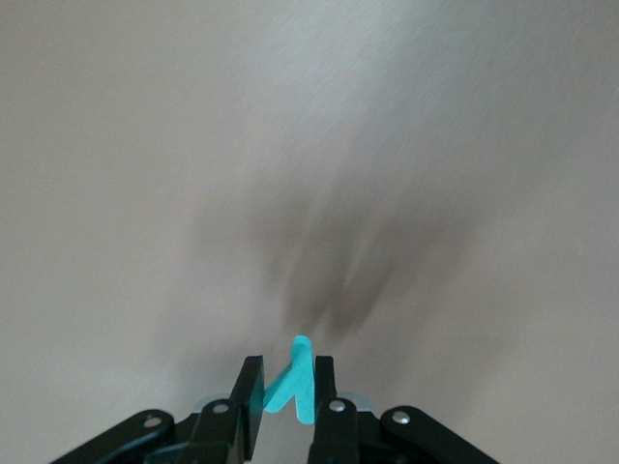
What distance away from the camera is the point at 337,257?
0.586 feet

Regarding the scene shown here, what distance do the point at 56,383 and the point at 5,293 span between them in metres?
0.053

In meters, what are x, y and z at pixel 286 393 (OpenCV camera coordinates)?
(-0.010, 0.063, 0.149)

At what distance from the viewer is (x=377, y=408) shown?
0.192m

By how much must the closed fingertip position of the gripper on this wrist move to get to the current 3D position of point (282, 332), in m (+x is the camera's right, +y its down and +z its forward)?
(-0.004, -0.015, 0.021)

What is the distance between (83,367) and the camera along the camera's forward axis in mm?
191

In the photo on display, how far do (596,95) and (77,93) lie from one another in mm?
231

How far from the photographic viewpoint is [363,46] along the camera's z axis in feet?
0.533

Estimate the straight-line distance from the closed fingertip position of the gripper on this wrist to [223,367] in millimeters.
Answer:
43

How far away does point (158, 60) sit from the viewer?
0.165 meters

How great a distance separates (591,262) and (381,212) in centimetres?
10.3

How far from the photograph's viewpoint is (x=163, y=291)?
18.3 centimetres

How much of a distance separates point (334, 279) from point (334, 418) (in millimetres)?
77

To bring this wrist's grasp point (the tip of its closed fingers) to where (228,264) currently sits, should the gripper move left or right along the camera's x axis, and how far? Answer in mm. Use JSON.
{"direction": "left", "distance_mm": 30}

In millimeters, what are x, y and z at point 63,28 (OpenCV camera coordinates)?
(-109, -91, 163)

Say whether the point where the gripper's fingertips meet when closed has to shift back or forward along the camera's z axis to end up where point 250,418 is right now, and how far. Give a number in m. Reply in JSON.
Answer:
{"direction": "back", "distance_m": 0.035}

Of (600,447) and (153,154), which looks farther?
(600,447)

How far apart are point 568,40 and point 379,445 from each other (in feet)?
0.587

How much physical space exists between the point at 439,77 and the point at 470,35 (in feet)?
0.070

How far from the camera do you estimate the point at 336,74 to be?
165 millimetres

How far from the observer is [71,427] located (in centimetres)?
19.7

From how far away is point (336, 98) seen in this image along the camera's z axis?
16.6 centimetres

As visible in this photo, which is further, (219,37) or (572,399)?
(572,399)

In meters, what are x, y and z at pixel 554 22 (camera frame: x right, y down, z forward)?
(0.104, -0.092, 0.159)
